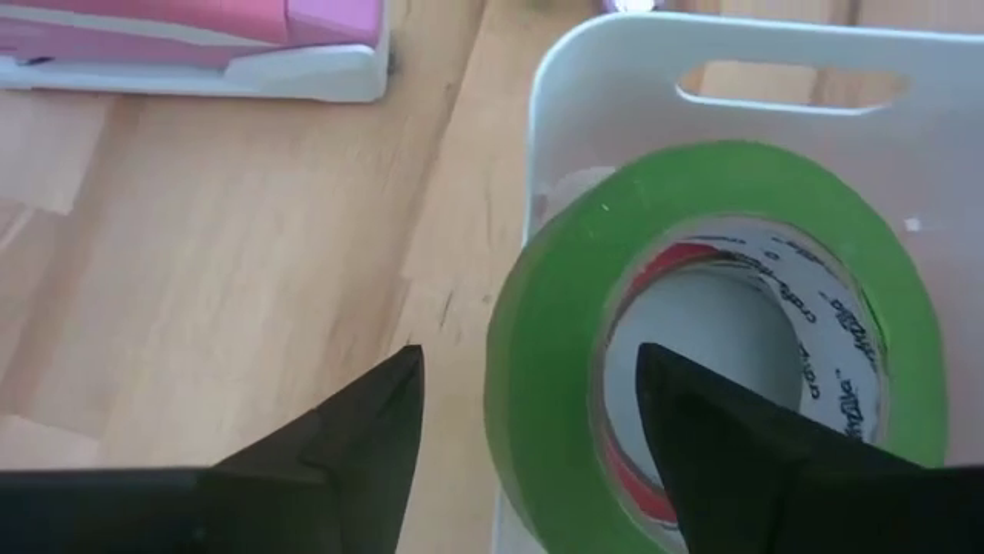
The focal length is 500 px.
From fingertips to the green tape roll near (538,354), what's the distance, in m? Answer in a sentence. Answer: The straight-line distance between the gripper tips and the green tape roll near (538,354) is 0.010 metres.
